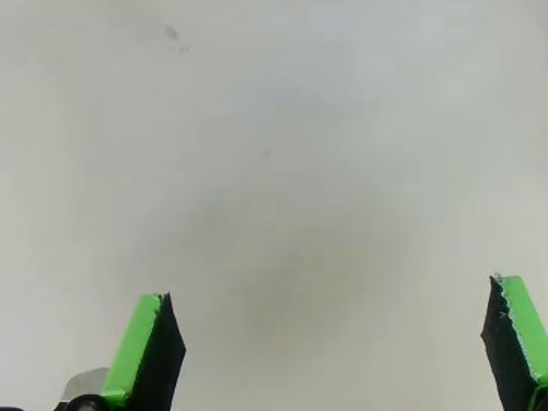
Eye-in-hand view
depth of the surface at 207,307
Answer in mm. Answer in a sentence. It's 356 mm away.
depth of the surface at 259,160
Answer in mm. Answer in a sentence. It's 336 mm away.
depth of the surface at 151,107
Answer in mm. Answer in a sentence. It's 336 mm away.
